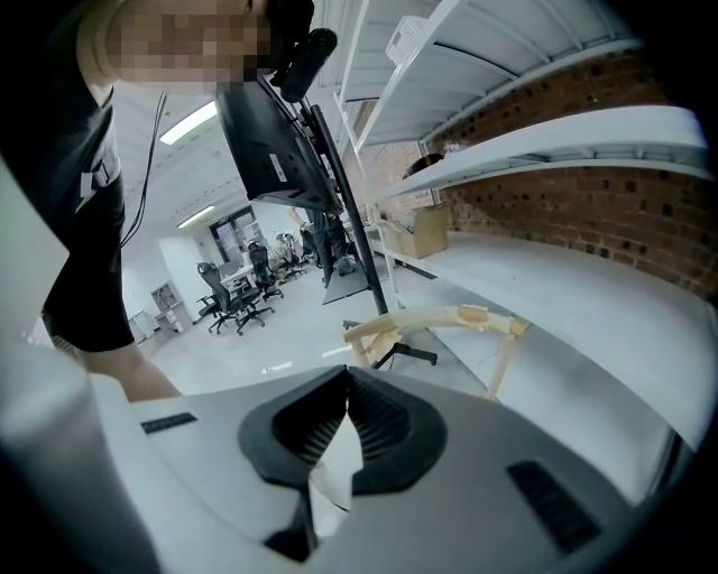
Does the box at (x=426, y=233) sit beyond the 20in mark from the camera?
Yep
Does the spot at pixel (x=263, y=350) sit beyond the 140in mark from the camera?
Nope
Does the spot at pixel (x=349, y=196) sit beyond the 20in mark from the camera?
Yep
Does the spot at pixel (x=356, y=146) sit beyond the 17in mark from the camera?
Yep
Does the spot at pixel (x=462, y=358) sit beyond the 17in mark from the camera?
Yep
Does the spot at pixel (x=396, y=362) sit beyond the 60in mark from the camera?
Nope
